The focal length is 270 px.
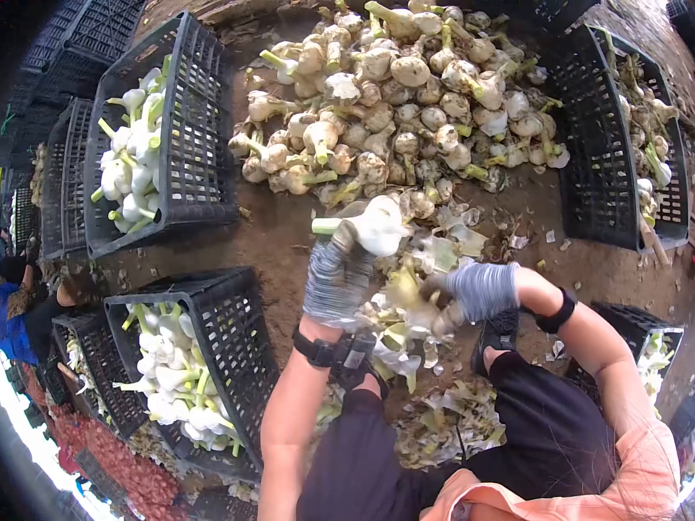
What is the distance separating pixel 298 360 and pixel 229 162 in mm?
434

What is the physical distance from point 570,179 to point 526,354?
1.419 feet

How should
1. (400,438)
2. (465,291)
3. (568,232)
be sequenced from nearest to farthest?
(465,291), (568,232), (400,438)

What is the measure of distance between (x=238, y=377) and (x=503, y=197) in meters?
0.623

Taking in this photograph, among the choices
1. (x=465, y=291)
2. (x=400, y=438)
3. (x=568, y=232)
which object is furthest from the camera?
(x=400, y=438)

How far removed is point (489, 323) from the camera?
0.468 metres

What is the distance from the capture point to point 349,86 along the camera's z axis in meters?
0.341

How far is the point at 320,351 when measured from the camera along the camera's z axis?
0.310 m

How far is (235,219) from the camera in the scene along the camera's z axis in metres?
0.499

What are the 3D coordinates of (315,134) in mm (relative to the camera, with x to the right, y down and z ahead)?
(-55, -196, 385)

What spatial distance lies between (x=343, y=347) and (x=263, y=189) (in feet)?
1.176

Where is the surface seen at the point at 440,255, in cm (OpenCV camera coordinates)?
(16.3, -1.0, 45.0)

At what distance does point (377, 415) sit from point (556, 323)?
28.4 centimetres

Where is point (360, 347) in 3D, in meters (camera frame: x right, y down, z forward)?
(0.015, 0.113, 0.334)

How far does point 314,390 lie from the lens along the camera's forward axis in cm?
31.6

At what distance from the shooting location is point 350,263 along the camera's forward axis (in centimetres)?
33.4

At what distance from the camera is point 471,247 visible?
482 mm

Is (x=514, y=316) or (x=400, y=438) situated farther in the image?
(x=400, y=438)

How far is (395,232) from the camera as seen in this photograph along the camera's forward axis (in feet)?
0.835

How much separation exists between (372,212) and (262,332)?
0.429 metres

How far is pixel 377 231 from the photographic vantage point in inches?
10.23

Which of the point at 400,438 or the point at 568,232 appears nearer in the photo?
the point at 568,232
